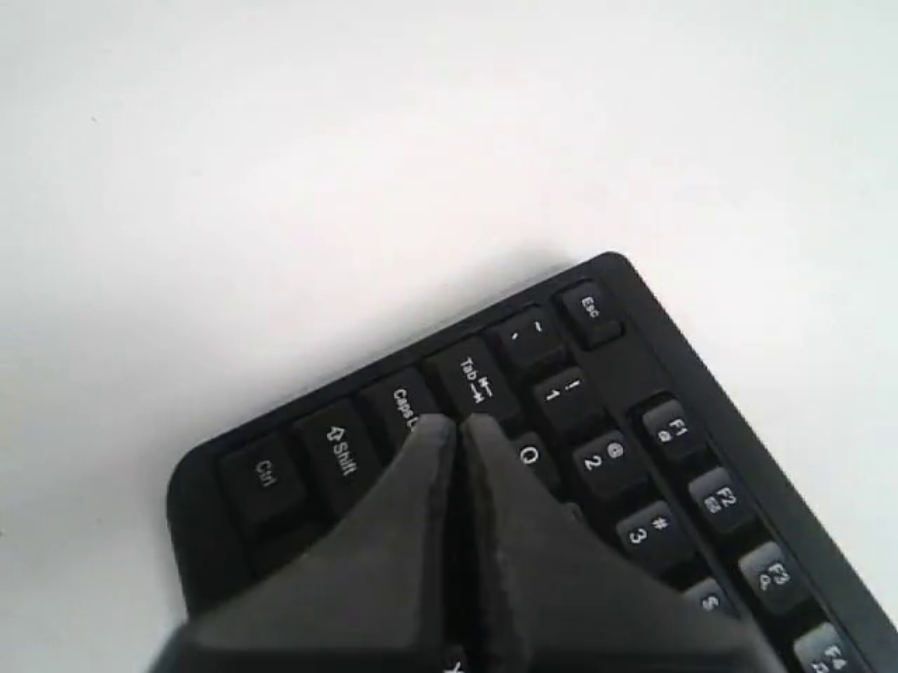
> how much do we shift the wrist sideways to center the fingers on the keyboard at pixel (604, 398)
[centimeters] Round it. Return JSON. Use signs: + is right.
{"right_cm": 4}
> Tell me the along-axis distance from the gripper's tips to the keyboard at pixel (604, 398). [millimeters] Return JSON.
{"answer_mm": 59}
